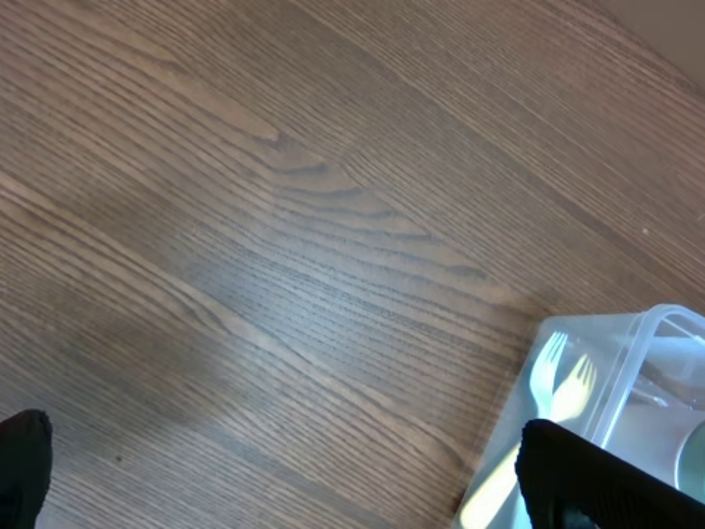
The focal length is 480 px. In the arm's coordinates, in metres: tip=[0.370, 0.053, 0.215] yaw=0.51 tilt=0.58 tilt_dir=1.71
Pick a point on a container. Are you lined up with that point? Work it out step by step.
Container: at (673, 365)
Where the gripper would land: (206, 343)
Gap right in the picture ≈ 0.335 m
Gap up in the picture ≈ -0.016 m
Picture right, in the arm's axes = (cos(yaw), sin(yaw)) = (cos(0.51), sin(0.51)) = (0.873, 0.488)
Picture up, in the arm's axes = (-sin(yaw), cos(yaw)) = (-0.488, 0.873)
Move = gap right × picture right + gap up × picture up = 0.335 × (0.873, 0.488) + (-0.016) × (-0.488, 0.873) = (0.300, 0.150) m
Target = tip + move = (0.370, 0.053) + (0.300, 0.150) = (0.670, 0.203) m
Distance to move = √(0.300² + 0.150²) = 0.335 m
Lined up (within 0.02 m)? 0.335 ≥ 0.02, so no
